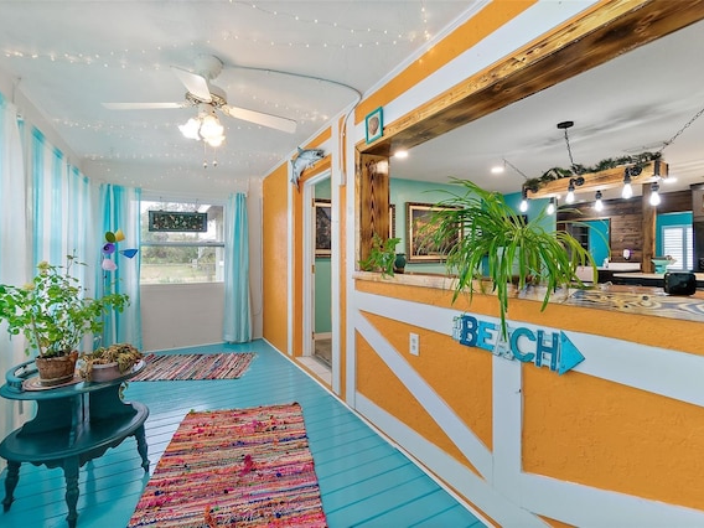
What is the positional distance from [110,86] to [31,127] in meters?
0.64

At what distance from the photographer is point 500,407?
1.54 m

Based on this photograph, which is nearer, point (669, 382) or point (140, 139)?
point (669, 382)

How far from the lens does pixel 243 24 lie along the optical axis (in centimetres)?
177

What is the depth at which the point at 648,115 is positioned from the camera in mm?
2786

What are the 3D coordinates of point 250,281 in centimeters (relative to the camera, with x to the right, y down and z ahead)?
(-148, 27, 500)

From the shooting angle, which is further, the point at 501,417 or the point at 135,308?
the point at 135,308

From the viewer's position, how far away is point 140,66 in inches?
85.5

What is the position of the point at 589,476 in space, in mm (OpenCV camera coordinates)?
(863, 774, 1256)

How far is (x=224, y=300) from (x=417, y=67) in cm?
393

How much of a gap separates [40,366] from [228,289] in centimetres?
316

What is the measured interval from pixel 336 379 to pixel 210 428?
3.40 feet

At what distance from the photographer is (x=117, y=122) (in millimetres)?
3043

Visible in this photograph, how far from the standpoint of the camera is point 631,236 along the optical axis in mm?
6566

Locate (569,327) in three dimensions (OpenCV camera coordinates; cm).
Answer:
(82, 24, 131)

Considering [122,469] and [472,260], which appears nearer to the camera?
[472,260]

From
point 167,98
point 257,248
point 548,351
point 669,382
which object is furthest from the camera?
point 257,248

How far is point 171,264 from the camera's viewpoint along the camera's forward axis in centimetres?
459

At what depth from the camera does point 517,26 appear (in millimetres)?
1437

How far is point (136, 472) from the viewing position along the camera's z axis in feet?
6.37

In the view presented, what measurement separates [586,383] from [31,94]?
12.7 ft

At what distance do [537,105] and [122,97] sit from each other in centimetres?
316

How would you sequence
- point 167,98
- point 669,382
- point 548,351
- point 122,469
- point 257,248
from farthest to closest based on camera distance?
point 257,248 → point 167,98 → point 122,469 → point 548,351 → point 669,382
